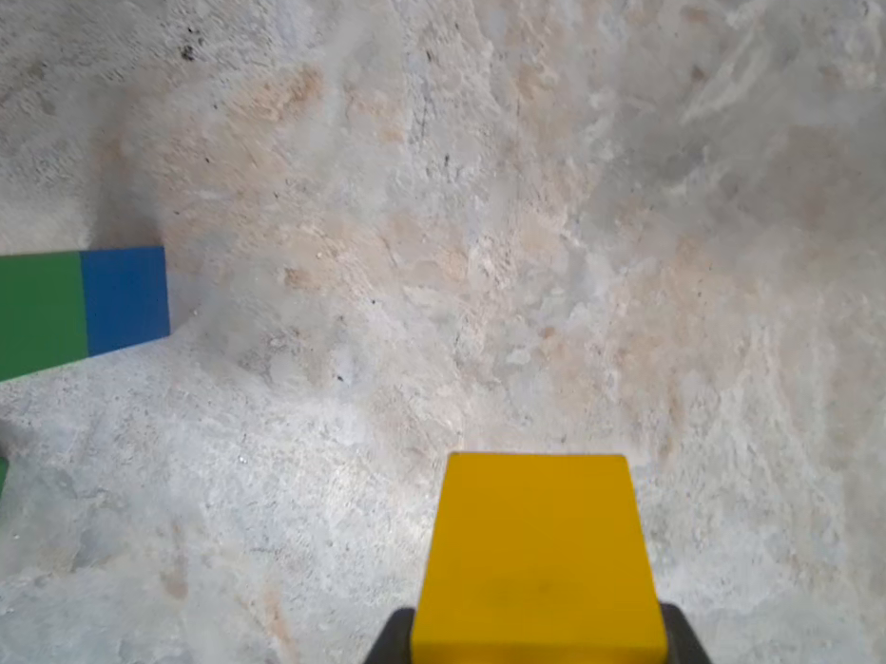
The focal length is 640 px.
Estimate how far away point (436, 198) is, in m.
0.23
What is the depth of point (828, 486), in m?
0.22
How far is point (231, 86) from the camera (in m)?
0.23
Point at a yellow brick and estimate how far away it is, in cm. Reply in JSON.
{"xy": [537, 622], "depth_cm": 8.5}
